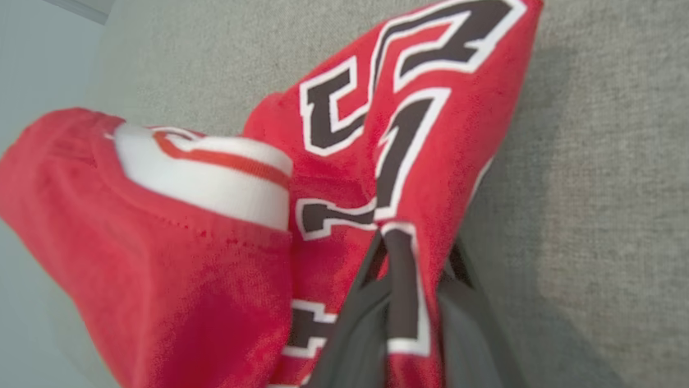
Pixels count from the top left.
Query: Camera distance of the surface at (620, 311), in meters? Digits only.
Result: 0.081
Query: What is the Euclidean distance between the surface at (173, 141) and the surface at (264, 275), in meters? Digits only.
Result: 0.045
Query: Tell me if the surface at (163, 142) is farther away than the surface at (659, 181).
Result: Yes.
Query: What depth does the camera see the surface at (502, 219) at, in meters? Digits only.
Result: 0.103
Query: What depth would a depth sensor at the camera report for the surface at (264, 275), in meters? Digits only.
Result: 0.107
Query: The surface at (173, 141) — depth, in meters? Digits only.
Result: 0.117
